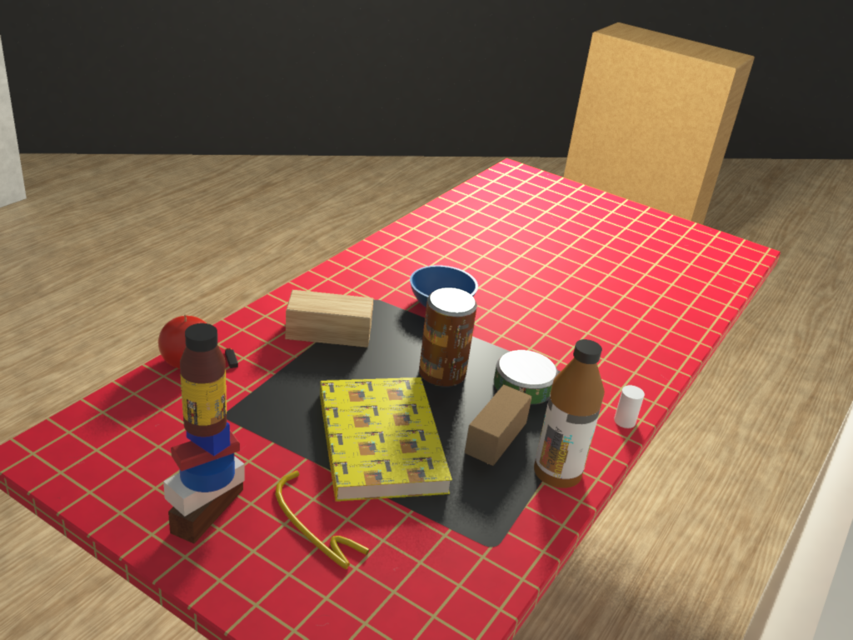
Tell me the distance from the viewpoint to the box at (497, 425). Answer: 1.054 m
What depth does the camera see the book at (382, 439) at? Answer: 1.046 m
Camera distance of the can at (447, 337)? Answer: 1.133 m
How far from the camera would you say the bowl at (440, 280) is? Answer: 1.385 m
